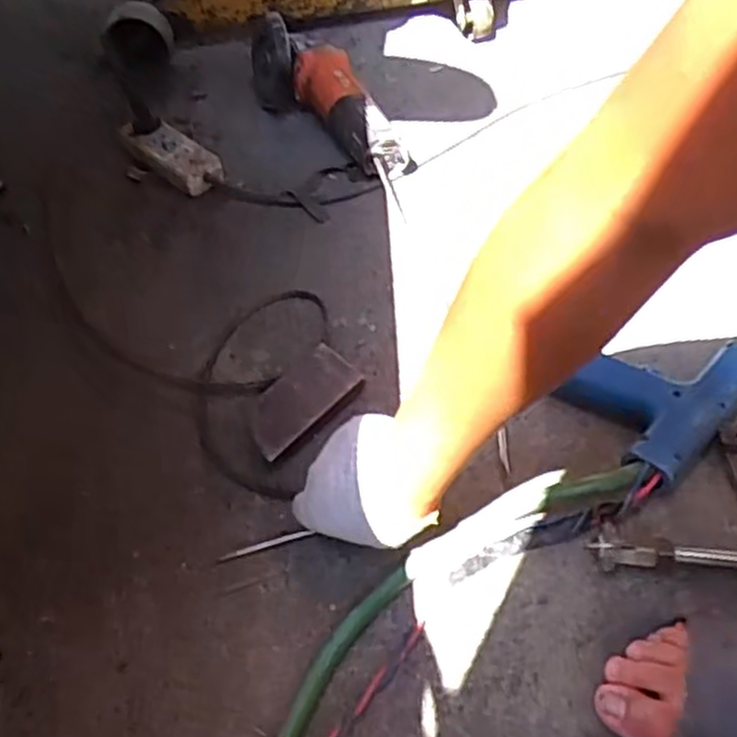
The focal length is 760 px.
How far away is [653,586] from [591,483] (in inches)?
3.44

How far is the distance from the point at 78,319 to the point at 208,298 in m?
0.144

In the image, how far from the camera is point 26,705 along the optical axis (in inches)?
22.38

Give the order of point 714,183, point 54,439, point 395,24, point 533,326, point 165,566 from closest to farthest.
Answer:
point 714,183
point 533,326
point 165,566
point 54,439
point 395,24

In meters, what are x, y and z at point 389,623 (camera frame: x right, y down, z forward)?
(0.016, 0.196, 0.580)

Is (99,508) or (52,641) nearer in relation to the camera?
(52,641)

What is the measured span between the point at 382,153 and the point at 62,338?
40.9 cm

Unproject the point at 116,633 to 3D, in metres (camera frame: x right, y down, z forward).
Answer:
(-0.198, 0.208, 0.595)

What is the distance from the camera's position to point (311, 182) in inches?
36.24

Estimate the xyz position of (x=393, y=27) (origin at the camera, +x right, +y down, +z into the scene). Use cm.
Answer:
(3.8, -51.0, 113.1)

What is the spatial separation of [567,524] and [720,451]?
0.145 m

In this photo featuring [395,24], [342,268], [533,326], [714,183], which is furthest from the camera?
[395,24]

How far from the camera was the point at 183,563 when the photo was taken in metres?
0.627

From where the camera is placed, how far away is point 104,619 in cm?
60.2

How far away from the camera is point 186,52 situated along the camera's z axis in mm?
1128

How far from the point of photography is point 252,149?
1003mm

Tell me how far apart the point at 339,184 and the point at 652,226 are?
65.2 cm

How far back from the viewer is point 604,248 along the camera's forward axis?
0.305 metres

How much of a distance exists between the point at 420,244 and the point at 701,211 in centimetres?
64.4

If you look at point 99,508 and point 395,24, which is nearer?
point 99,508

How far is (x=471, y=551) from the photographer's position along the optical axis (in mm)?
596

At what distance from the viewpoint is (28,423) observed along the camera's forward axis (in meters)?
0.717
